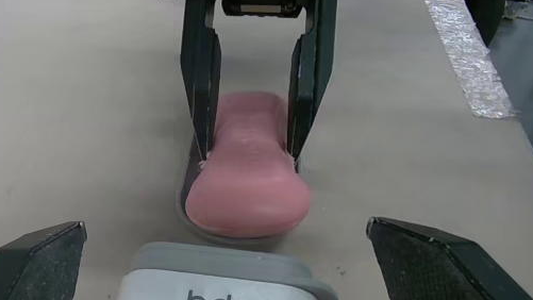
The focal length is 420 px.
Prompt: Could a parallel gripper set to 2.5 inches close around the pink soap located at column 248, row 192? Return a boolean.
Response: True

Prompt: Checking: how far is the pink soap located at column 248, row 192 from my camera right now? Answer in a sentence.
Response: The estimated depth of the pink soap located at column 248, row 192 from the camera is 6.2 inches.

